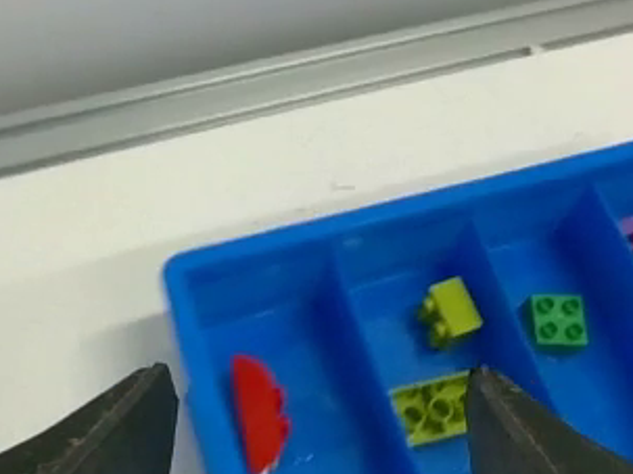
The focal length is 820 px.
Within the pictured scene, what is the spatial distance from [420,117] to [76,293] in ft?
0.833

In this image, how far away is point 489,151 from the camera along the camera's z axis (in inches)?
21.86

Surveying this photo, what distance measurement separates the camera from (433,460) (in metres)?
0.442

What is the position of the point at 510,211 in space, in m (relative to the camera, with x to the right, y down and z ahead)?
(0.112, -0.014, 0.468)

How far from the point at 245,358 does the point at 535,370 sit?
0.151 meters

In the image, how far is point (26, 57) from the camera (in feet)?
1.689

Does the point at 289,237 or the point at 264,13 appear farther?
the point at 264,13

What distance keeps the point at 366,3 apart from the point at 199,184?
0.186 metres

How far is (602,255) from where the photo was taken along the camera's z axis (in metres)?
0.481

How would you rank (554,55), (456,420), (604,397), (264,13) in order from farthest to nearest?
1. (554,55)
2. (264,13)
3. (604,397)
4. (456,420)

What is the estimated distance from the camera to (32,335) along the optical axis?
0.460 metres

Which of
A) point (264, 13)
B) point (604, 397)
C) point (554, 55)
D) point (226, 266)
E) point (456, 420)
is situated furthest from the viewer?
point (554, 55)

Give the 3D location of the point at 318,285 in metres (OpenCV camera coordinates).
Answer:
(0.001, 0.028, 0.466)

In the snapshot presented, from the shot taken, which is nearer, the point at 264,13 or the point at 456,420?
the point at 456,420

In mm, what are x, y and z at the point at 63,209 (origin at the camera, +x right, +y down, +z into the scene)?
(-151, -16, 499)

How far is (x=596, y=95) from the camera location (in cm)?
59.1

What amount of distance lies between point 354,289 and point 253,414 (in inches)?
4.29

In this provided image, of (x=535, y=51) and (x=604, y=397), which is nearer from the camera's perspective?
(x=604, y=397)

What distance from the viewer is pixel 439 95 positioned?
57.4cm

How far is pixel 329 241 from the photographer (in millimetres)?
423

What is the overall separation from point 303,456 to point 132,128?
241 mm

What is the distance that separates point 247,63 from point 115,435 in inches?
19.18

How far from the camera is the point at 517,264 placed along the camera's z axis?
508mm
